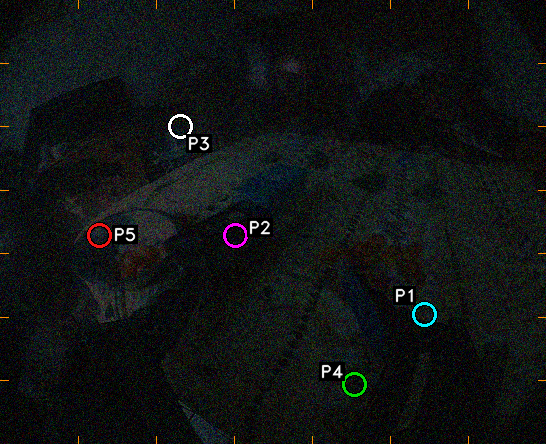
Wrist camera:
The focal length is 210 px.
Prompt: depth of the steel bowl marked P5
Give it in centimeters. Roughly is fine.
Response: 41 cm

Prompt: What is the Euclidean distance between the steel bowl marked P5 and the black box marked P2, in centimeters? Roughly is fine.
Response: 40 cm

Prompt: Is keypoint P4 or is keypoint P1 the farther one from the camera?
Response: keypoint P1

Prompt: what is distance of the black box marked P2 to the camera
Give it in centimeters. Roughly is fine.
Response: 32 cm

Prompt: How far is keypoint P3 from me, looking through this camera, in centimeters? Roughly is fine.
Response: 172 cm

